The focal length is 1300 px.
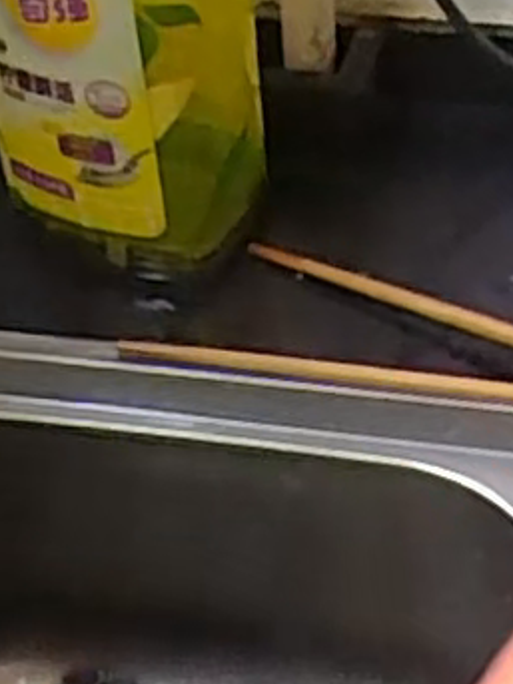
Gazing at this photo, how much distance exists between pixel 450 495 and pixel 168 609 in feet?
0.516

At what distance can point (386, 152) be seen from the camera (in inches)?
24.41

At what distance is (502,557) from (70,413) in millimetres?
183

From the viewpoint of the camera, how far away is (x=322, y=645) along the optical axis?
582 mm

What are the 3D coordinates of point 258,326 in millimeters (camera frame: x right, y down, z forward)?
(1, -7, 576)

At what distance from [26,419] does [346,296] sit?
0.474 feet

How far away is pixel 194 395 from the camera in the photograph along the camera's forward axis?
20.77 inches

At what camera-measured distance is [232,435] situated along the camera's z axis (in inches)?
20.78

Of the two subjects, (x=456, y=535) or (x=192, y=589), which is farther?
(x=192, y=589)

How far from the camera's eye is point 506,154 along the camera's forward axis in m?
0.622

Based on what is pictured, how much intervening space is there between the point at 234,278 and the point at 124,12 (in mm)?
139

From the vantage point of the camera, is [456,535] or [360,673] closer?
[456,535]

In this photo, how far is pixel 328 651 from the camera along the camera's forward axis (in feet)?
1.912

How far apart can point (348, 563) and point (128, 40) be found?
233 mm

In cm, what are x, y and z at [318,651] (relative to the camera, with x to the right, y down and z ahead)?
(2.8, 13.7, 58.4)

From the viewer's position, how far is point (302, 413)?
523 millimetres

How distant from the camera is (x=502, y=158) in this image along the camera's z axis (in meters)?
0.622

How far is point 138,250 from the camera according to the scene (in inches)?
22.84

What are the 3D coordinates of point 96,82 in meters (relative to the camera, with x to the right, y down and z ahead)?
(-0.062, -0.101, 0.507)

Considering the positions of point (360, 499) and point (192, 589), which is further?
point (192, 589)

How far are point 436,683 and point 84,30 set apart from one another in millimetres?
310
